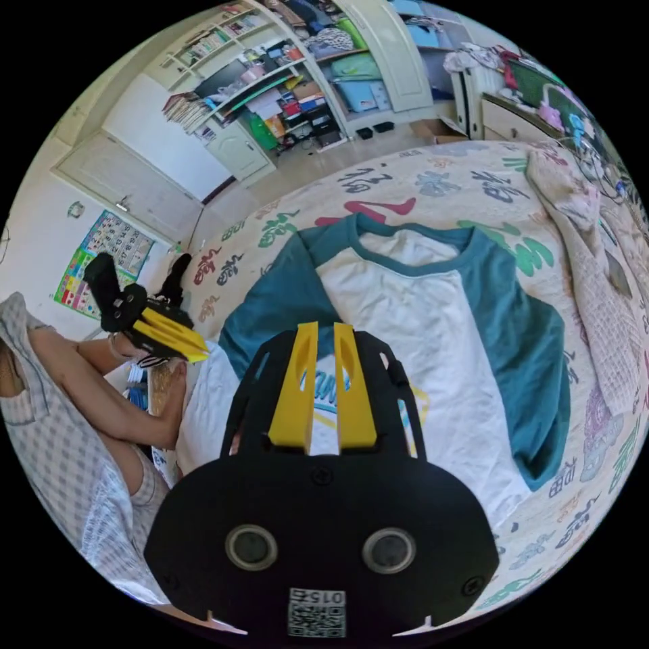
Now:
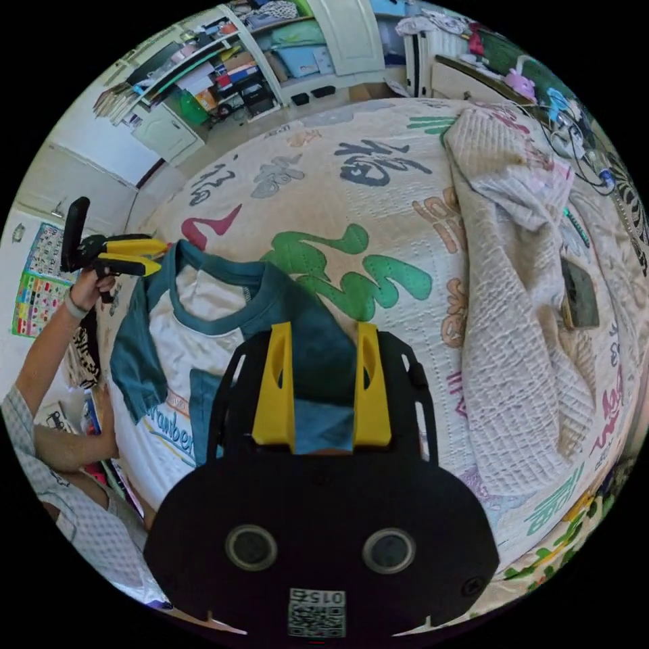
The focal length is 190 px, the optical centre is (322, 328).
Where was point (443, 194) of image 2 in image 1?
[541, 211]
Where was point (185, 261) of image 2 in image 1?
[363, 230]
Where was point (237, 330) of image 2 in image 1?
[455, 271]
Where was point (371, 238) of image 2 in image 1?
[520, 230]
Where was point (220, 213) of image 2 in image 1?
[391, 200]
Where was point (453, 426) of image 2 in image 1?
[581, 347]
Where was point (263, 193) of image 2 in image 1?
[431, 193]
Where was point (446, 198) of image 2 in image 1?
[543, 214]
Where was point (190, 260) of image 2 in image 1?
[370, 229]
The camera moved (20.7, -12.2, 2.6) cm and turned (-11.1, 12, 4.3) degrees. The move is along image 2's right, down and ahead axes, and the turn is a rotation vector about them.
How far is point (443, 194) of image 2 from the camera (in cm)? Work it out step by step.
Match in image 1: (541, 211)
Lens distortion: too large to triangulate
Estimated depth ≈ 16.0 cm
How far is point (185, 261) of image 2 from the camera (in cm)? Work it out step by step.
Match in image 1: (363, 230)
Lens distortion: too large to triangulate
Estimated depth ≈ 23.3 cm
